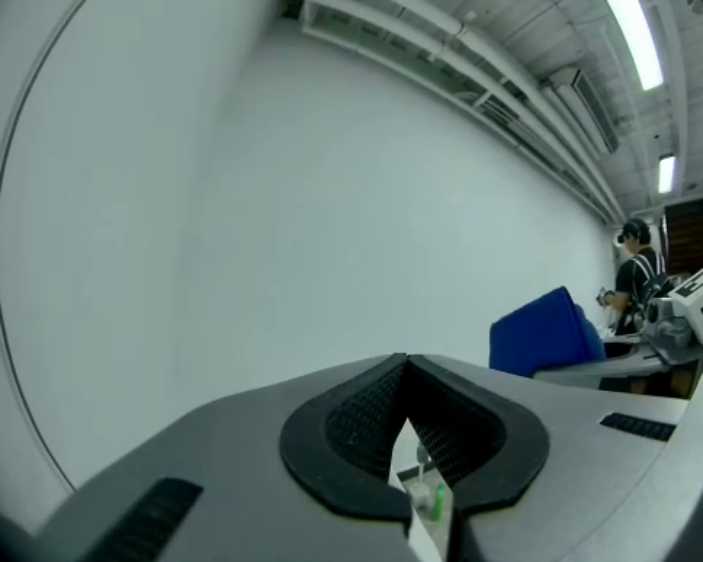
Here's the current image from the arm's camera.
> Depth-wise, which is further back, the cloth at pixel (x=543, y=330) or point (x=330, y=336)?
Point (x=330, y=336)
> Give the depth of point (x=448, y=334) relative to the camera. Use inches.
~48.4 in
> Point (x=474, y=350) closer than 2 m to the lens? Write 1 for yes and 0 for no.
1
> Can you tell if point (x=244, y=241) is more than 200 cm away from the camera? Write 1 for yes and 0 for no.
0
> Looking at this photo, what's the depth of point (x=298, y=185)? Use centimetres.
~101.2 cm
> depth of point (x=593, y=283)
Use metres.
~1.957 m
